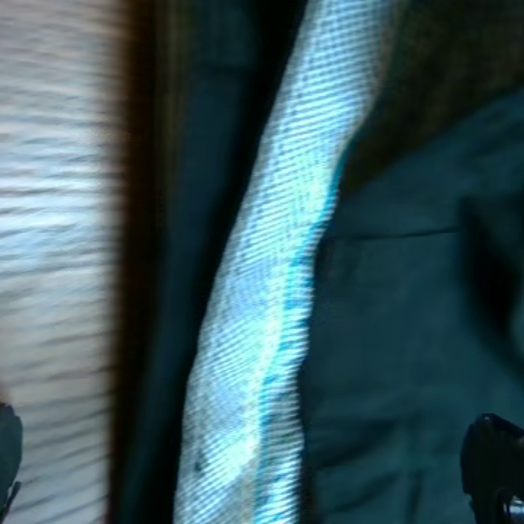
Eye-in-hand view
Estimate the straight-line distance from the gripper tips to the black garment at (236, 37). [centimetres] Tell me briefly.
The fingertips are 8.6 cm from the black garment at (236, 37).

